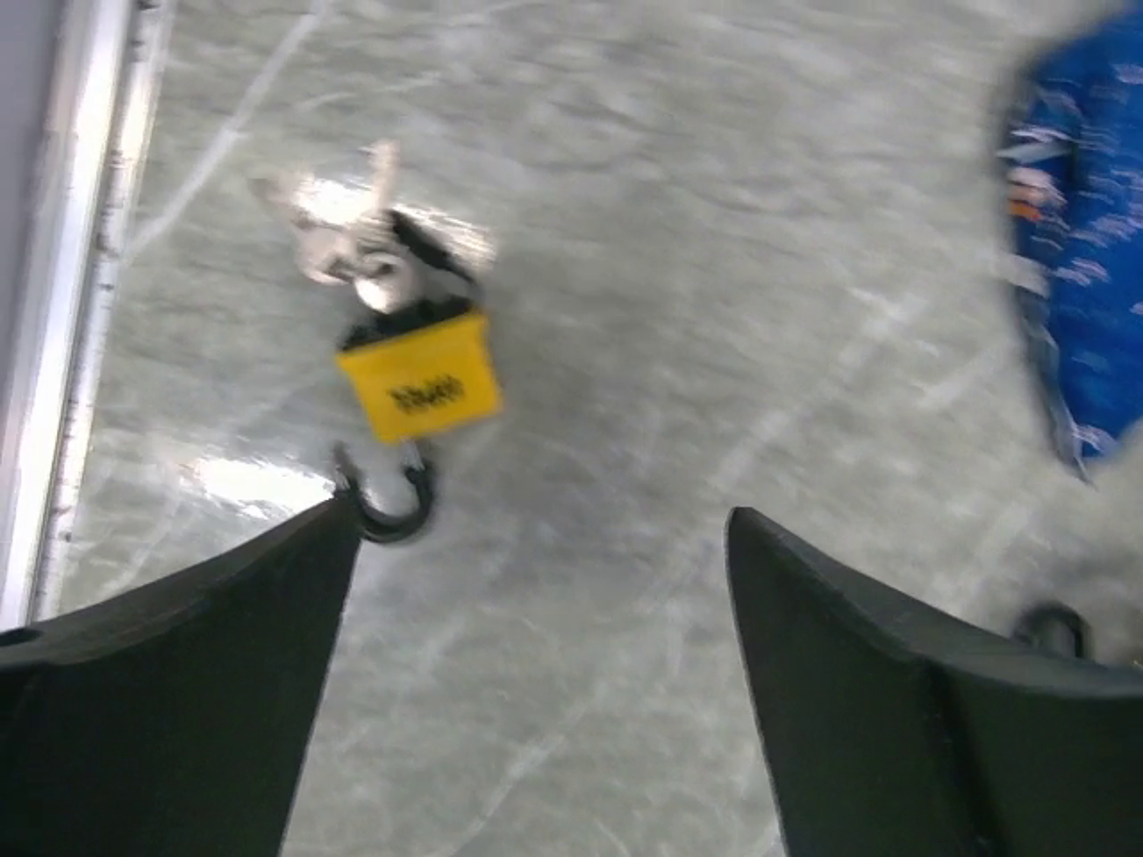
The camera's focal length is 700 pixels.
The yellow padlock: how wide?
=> Approximately 4.4cm.
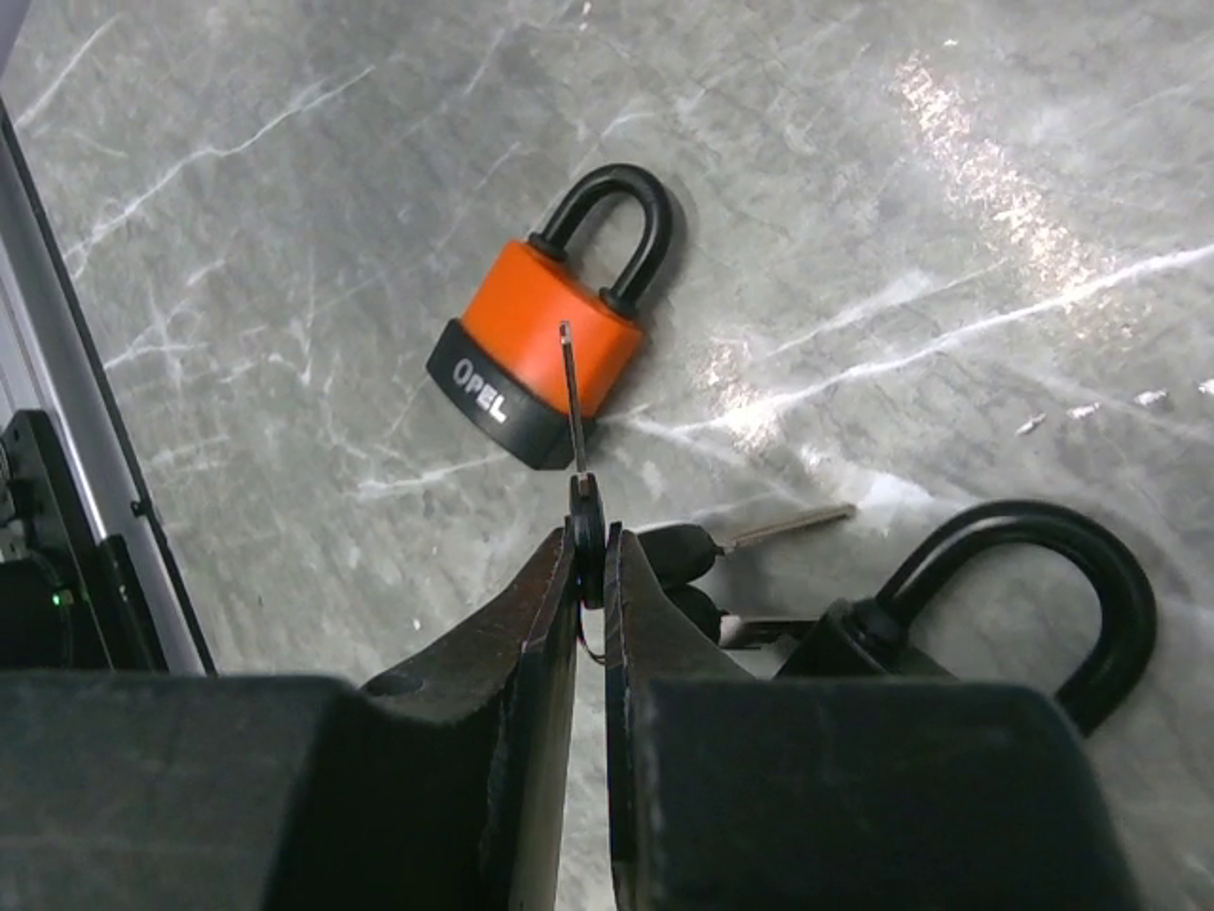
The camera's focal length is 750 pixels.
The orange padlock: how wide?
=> Approximately 4.2cm.
